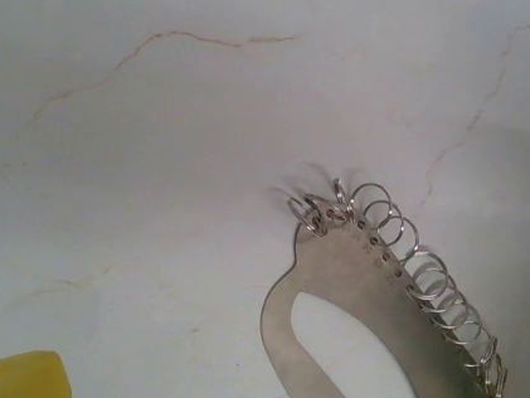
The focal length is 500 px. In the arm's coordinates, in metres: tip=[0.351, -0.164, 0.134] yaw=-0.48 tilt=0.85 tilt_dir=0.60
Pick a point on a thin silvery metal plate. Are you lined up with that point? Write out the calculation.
Thin silvery metal plate: at (339, 267)
Going straight down, the gripper lands at: (174, 354)
Offset right in the picture ≈ 0.074 m
Offset up in the picture ≈ 0.037 m
Picture right, in the arm's axes = (cos(yaw), sin(yaw)) = (cos(-0.48), sin(-0.48)) = (0.887, -0.462)
Picture up, in the arm's axes = (-sin(yaw), cos(yaw)) = (0.462, 0.887)
Move = offset right · picture right + offset up · picture up = 0.074 · (0.887, -0.462) + 0.037 · (0.462, 0.887) = (0.083, -0.001) m
Target = tip + move = (0.351, -0.164) + (0.083, -0.001) = (0.434, -0.165) m
Length of the move = √(0.083² + (-0.001)²) = 0.083 m
Lined up (within 0.02 m)? 0.083 ≥ 0.02, so no
